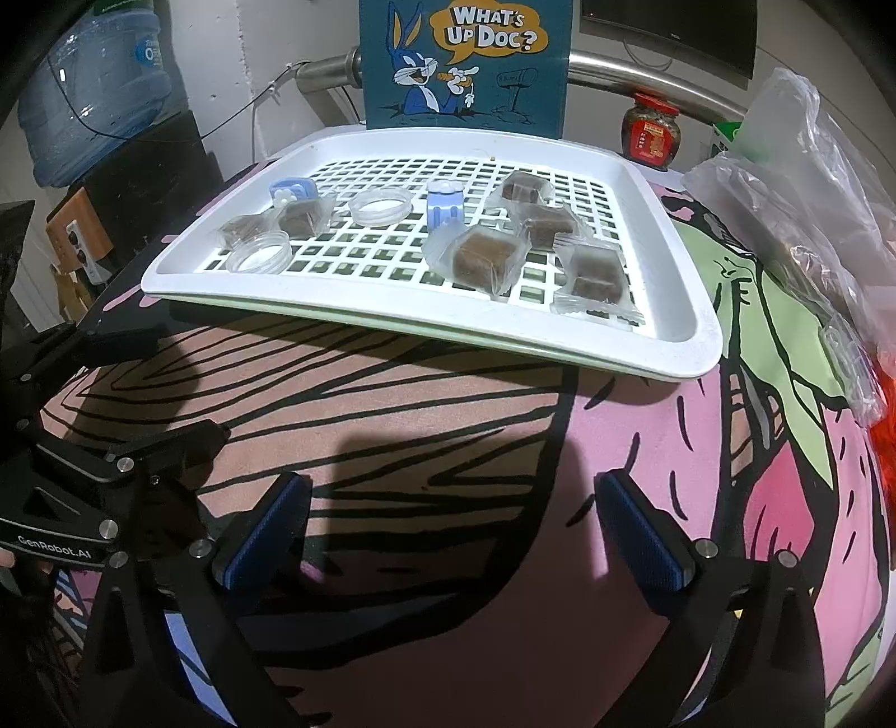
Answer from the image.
Operator: Out of the white tray at pixel [325, 279] and the plastic bag at pixel [483, 259], which one is the farther away?
Robot: the plastic bag
Operator: Estimate, in the real 3D scene, the distance from the plastic bag at pixel [483, 259] to the white tray at pixel [325, 279]. Roughly is fine.
Robot: 68 mm
Operator: how long the plastic bag at pixel [483, 259] in real life
Roughly is fine.
Robot: 47 mm
